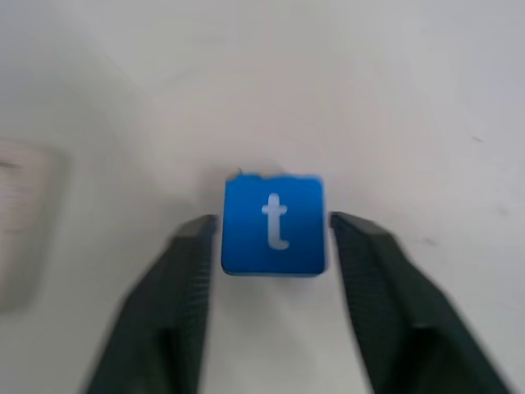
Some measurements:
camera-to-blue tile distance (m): 0.104
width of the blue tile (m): 0.032
